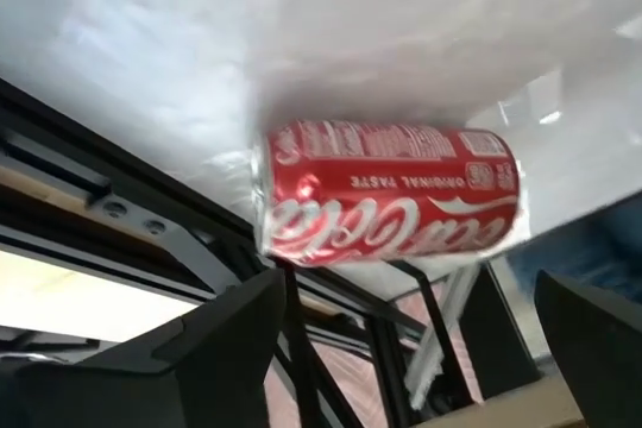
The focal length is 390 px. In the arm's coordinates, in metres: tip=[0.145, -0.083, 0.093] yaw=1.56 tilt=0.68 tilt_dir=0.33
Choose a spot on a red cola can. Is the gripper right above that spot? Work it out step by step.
Red cola can: at (392, 208)
Where the gripper would land: (332, 65)
Offset right in the image ≈ 0.010 m
Offset up in the image ≈ -0.031 m
Image right, in the arm's axes = (cos(yaw), sin(yaw)) = (cos(1.56), sin(1.56)) = (0.011, 1.000)
Image up, in the arm's axes = (-sin(yaw), cos(yaw)) = (-1.000, 0.011)
Move = offset right × image right + offset up × image up = 0.010 × (0.011, 1.000) + (-0.031) × (-1.000, 0.011) = (0.031, 0.010) m
Target = tip + move = (0.145, -0.083) + (0.031, 0.010) = (0.176, -0.073) m
Distance to move = √(0.031² + 0.010²) = 0.033 m
Lined up (within 0.02 m)? 0.033 ≥ 0.02, so no
